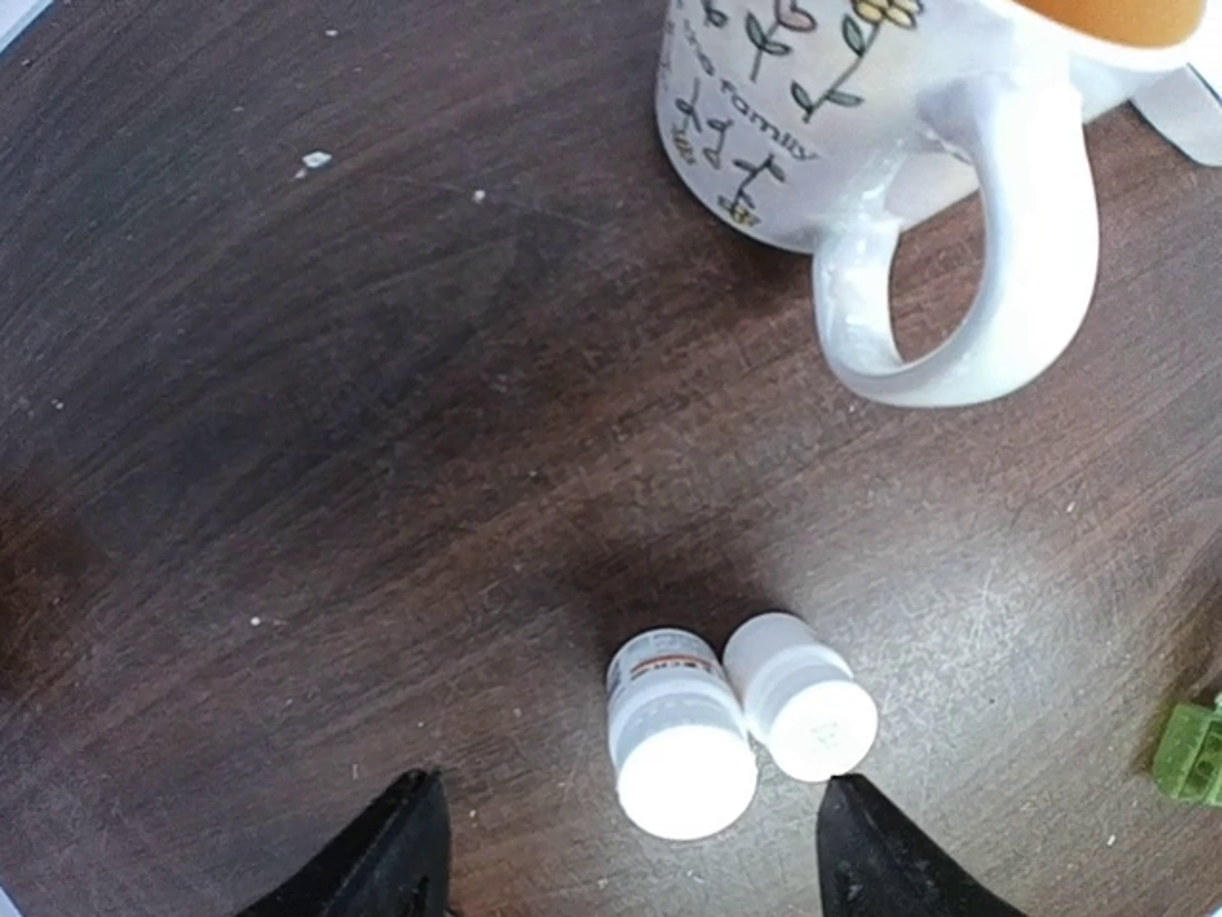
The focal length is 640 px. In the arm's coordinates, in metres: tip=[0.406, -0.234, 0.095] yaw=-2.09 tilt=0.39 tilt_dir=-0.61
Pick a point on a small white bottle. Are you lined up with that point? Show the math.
Small white bottle: at (680, 746)
Where the gripper would land: (628, 726)
Error right in the image ≈ 0.010 m
Error up in the image ≈ -0.001 m
Image right, in the arm's axes = (cos(yaw), sin(yaw)) = (cos(-2.09), sin(-2.09)) = (-0.496, -0.868)
Image up, in the arm's axes = (-sin(yaw), cos(yaw)) = (0.868, -0.496)
Move = error right × image right + error up × image up = 0.010 × (-0.496, -0.868) + (-0.001) × (0.868, -0.496) = (-0.006, -0.008) m
New position = tip + move = (0.406, -0.234) + (-0.006, -0.008) = (0.400, -0.242) m
Distance to move = √((-0.006)² + (-0.008)²) = 0.010 m
Lined up (within 0.02 m)? 0.010 < 0.02, so yes
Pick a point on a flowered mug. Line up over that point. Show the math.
Flowered mug: at (825, 123)
Where the gripper would land: (628, 726)
Error right in the image ≈ 0.033 m
Error up in the image ≈ 0.113 m
Image right, in the arm's axes = (cos(yaw), sin(yaw)) = (cos(-2.09), sin(-2.09)) = (-0.496, -0.868)
Image up, in the arm's axes = (-sin(yaw), cos(yaw)) = (0.868, -0.496)
Move = error right × image right + error up × image up = 0.033 × (-0.496, -0.868) + 0.113 × (0.868, -0.496) = (0.082, -0.085) m
New position = tip + move = (0.406, -0.234) + (0.082, -0.085) = (0.488, -0.319) m
Distance to move = √(0.082² + (-0.085)²) = 0.118 m
Lined up before moving (within 0.02 m)? 0.118 ≥ 0.02, so no
